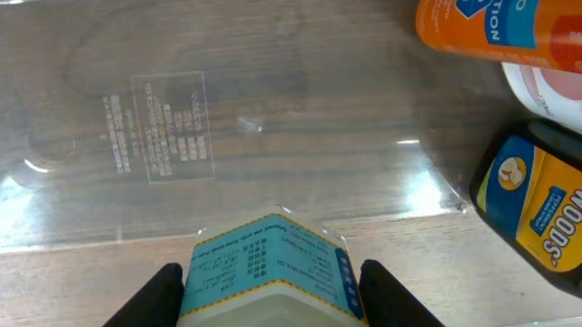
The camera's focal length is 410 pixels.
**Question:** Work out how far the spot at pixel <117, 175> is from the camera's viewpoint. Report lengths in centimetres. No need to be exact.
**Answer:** 18 cm

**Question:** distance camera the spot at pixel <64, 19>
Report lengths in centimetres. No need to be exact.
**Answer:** 15 cm

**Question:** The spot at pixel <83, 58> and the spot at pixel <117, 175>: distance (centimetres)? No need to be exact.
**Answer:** 5 cm

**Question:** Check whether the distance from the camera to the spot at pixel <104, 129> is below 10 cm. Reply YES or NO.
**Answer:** NO

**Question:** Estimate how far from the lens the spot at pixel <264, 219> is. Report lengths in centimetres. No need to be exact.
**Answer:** 9 cm

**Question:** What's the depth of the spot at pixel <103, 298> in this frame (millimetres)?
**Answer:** 209 mm

